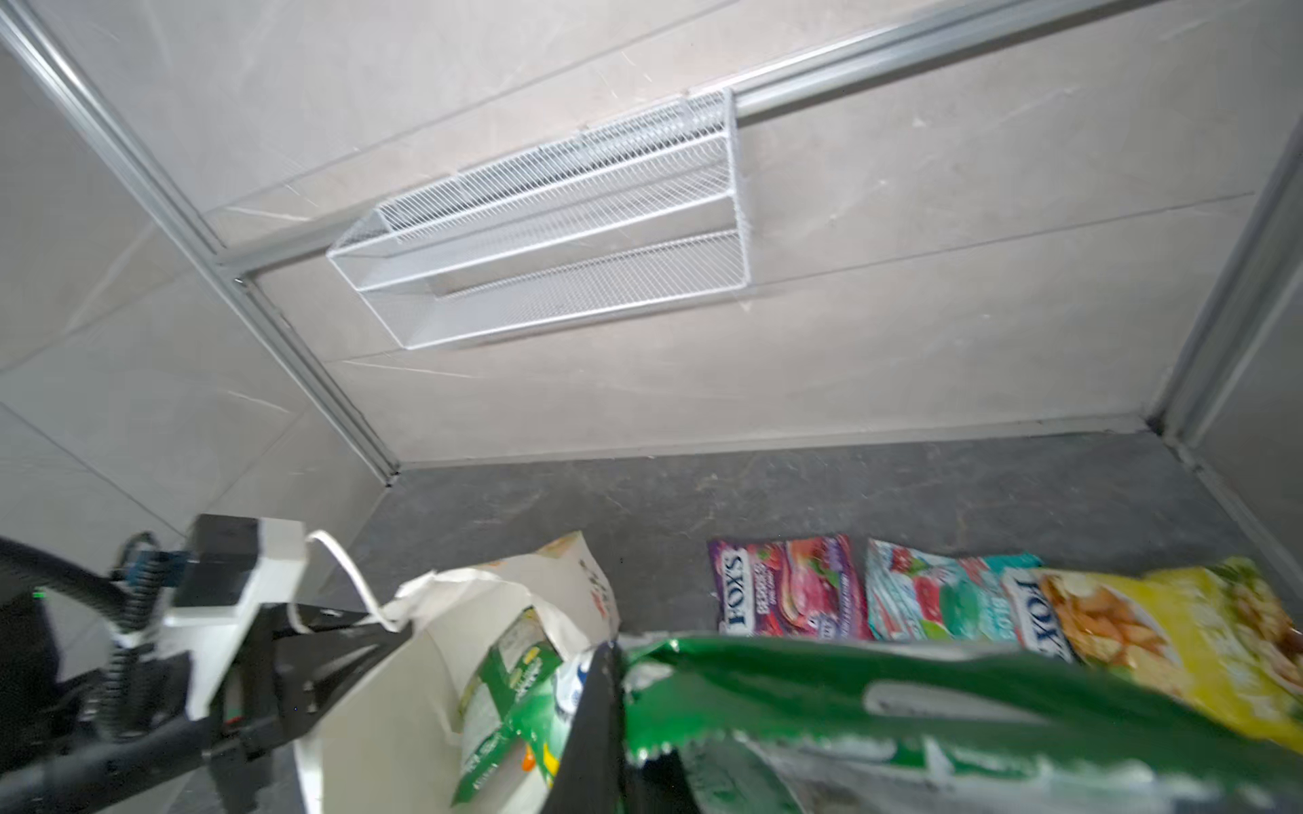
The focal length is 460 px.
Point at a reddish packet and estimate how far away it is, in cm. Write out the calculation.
Position in the image: (789, 589)
Endpoints: (718, 592), (861, 586)
Apparent size = √((861 - 718)² + (592 - 586)²) = 143 px
Actual size ≈ 14.6 cm
Distance from the camera = focal length · actual size / apparent size = 460 · 14.6 / 143 = 47.0 cm
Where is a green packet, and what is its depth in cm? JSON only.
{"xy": [522, 659], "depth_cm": 39.0}
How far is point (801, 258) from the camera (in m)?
0.512
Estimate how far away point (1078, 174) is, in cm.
41.2
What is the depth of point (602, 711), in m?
0.072
